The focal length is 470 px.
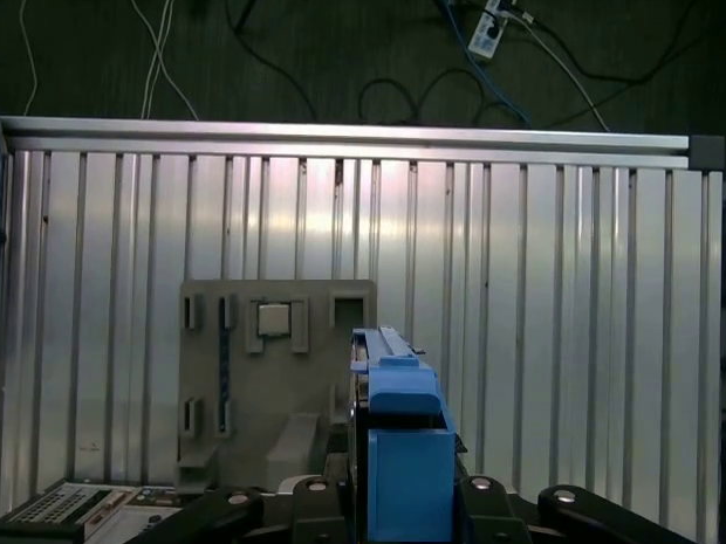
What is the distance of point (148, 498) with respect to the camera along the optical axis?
0.453 metres

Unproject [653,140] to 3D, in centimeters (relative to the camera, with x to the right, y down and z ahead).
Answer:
(31.8, -14.3, 50.6)

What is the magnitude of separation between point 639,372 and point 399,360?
0.475 m

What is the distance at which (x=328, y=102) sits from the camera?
1.356 metres

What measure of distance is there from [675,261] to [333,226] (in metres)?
0.375

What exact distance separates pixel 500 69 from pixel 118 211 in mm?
1216

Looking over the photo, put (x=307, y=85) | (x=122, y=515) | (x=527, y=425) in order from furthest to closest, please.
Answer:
(x=307, y=85) → (x=527, y=425) → (x=122, y=515)

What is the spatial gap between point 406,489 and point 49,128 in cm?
56.6

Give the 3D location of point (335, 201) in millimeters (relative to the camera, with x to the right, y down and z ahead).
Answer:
(-30, -76, 506)

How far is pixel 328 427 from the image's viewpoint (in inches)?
19.03

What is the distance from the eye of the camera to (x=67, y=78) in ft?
4.489

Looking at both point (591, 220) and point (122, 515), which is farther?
point (591, 220)

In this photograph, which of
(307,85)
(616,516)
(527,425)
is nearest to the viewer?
(616,516)

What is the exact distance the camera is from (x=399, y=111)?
1357 mm

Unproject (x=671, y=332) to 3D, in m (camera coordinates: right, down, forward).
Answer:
(0.335, 0.066, 0.501)

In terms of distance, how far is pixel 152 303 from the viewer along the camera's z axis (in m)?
0.501

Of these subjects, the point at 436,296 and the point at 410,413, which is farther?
the point at 436,296

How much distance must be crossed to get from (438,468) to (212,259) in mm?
434

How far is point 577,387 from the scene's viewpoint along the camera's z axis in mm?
499

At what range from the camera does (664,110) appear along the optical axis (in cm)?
137.4

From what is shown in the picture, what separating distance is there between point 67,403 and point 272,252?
0.275 meters

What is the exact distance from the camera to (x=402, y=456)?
111 millimetres
